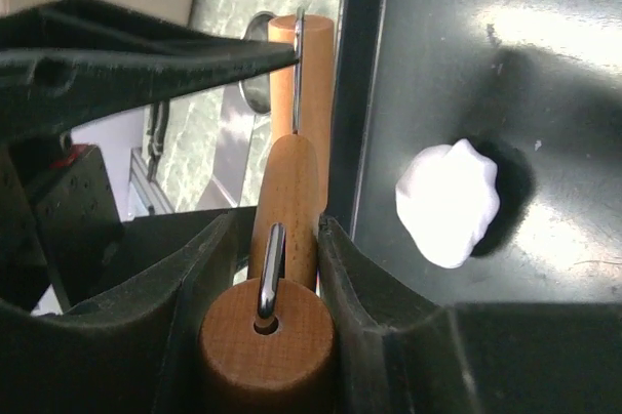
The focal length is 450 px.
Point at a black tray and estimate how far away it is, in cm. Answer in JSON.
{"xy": [531, 34], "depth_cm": 21.6}
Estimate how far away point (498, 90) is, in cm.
23.2
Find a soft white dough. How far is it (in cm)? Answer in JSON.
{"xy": [446, 198], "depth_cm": 23.6}
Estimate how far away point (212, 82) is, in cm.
13.3
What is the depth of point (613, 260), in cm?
19.5
